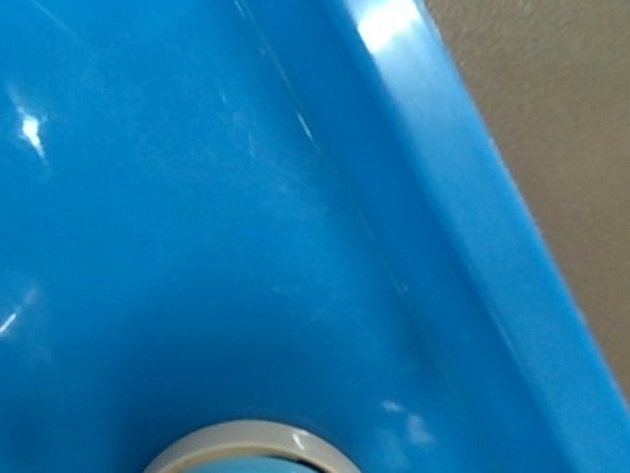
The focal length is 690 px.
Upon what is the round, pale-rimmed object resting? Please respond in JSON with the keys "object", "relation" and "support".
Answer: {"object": "round pale-rimmed object", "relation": "on", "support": "blue tray"}
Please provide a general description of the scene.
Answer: The photograph is a close view of a glossy blue plastic surface with a raised edge, resembling a tray, which bears light scuffs and bright reflections. A round item with a pale rim and a light-blue centre is partly visible at the bottom. A plain brownish-grey surface lies beyond the raised edge on the right.
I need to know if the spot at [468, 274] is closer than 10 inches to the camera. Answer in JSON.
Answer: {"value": true}
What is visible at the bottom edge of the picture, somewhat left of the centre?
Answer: A round object with a pale rim and a light-blue interior
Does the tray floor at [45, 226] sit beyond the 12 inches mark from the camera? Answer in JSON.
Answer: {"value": false}
